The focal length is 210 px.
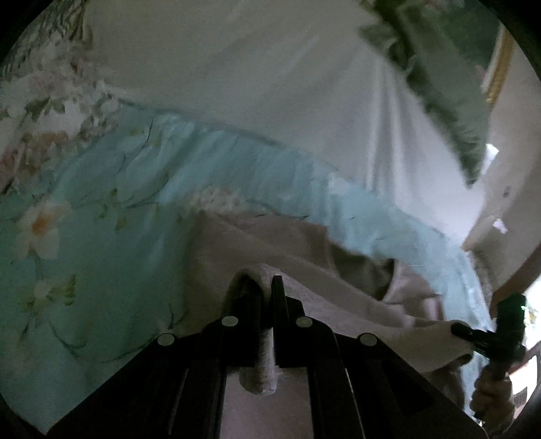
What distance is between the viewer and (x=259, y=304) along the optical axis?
0.324ft

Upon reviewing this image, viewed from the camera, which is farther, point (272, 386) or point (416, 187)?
point (416, 187)

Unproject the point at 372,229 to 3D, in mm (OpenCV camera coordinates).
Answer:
(207, 4, 372)

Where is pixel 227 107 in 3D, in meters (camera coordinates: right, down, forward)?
(-0.067, -0.203, 0.309)

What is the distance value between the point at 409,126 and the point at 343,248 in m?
0.308

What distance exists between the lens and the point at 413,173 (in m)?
0.408

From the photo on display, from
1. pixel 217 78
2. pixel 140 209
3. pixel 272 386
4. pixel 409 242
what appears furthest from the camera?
pixel 409 242

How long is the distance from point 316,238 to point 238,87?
0.875 ft

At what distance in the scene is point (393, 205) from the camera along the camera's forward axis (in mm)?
464

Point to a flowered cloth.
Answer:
(51,95)

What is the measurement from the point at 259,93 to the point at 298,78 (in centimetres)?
6.9

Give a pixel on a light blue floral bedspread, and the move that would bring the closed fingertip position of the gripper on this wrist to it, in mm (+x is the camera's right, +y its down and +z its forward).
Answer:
(101, 203), offset (-190, -63, 54)

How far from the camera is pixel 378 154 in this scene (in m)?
0.374

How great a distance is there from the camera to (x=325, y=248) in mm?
265

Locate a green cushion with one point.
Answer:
(450, 74)

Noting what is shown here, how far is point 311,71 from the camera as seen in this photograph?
26.2cm

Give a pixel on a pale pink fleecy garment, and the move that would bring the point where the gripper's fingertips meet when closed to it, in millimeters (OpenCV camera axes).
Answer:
[291,243], offset (30, -15, 123)

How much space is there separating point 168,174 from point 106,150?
0.113m

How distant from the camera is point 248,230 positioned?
24.2 cm

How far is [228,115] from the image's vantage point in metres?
0.319

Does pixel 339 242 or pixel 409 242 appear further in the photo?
pixel 409 242
